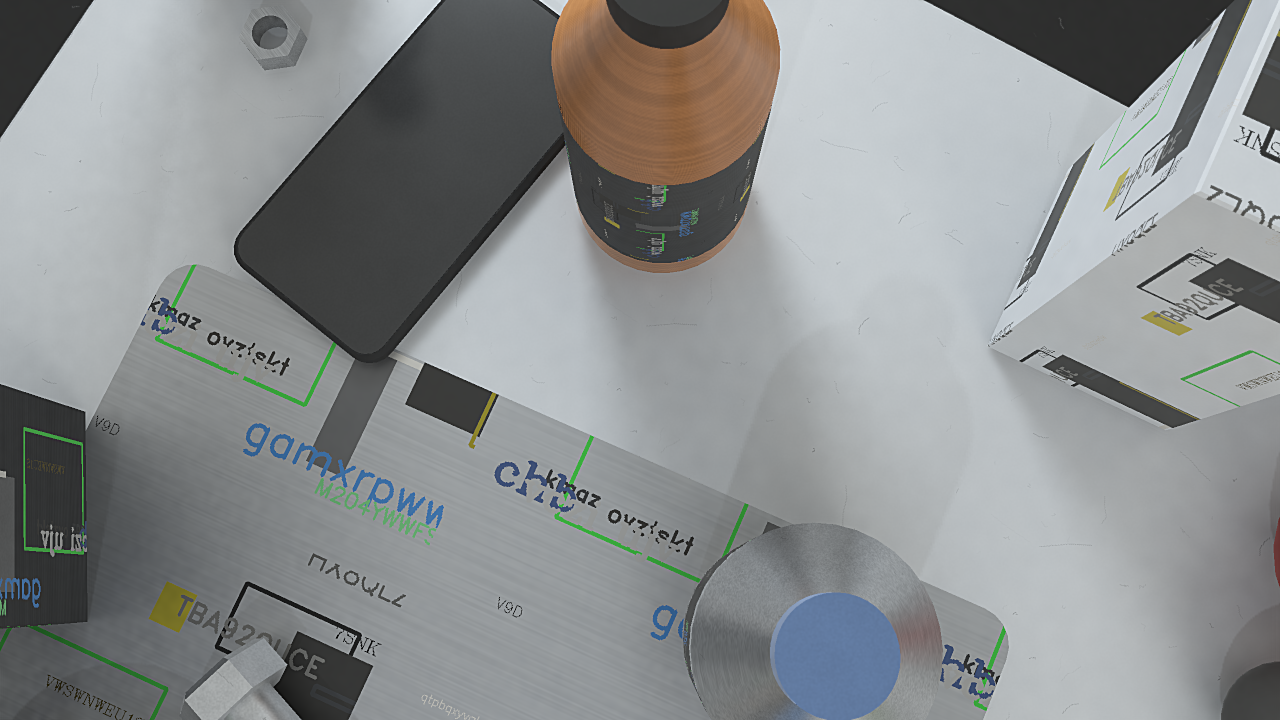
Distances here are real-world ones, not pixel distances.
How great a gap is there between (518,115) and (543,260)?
0.052 metres

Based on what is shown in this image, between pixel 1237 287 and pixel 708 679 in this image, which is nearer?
pixel 1237 287

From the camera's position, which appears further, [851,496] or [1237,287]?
[851,496]

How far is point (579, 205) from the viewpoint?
463 millimetres

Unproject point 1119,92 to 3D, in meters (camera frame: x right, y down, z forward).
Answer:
(0.435, -0.243, 1.243)

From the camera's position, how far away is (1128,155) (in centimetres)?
38.9

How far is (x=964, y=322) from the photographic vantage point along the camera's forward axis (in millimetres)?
479

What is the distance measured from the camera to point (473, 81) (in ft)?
1.595

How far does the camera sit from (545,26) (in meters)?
0.489

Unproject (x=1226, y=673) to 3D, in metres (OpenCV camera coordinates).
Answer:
(0.196, 0.105, 0.458)

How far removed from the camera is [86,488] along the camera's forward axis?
47.1cm

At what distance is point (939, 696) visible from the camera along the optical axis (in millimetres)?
457

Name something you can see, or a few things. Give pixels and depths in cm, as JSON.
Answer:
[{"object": "nut", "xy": [263, 24], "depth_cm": 49.4}, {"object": "bottle", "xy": [814, 636], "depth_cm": 32.7}]

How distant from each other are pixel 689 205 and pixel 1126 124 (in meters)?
0.136

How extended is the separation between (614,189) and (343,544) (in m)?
0.163

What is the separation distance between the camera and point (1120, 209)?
364mm

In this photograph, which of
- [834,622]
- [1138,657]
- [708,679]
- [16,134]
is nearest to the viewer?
[834,622]

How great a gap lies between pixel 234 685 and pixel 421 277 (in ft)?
0.484
